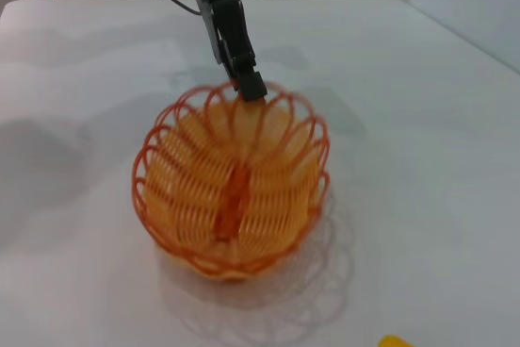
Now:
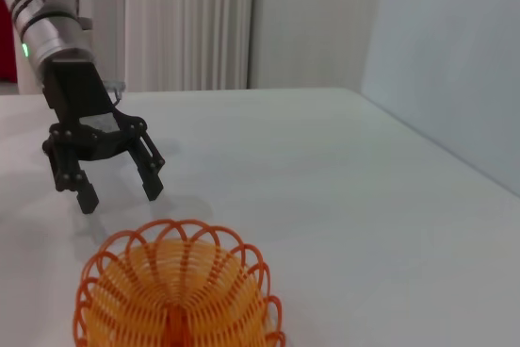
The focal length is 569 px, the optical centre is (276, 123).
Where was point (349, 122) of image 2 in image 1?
[396, 31]
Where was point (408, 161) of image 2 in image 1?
[459, 72]
